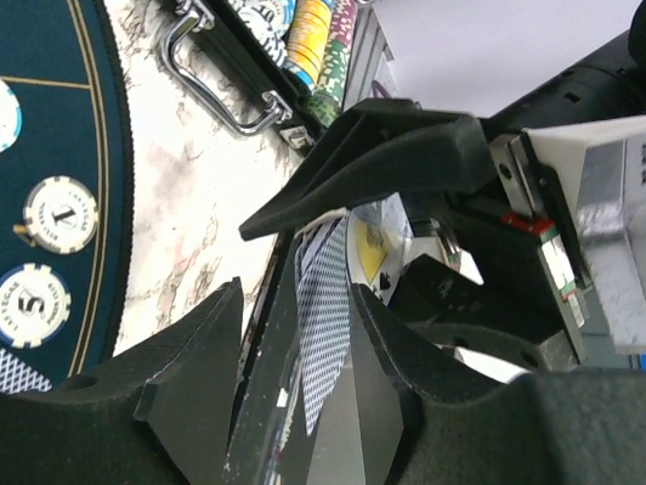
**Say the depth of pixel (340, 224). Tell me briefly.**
I'd say 19.7cm.

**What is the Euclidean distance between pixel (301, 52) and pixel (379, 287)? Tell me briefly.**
Roughly 26.6cm.

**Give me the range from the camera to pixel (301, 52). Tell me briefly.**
About 41.1cm from the camera.

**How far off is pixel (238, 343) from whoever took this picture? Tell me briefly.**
Depth: 13.6cm.

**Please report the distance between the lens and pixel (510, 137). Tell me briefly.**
It's 15.0cm away.

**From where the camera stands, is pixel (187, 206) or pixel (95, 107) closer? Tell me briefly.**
The nearer one is pixel (95, 107).

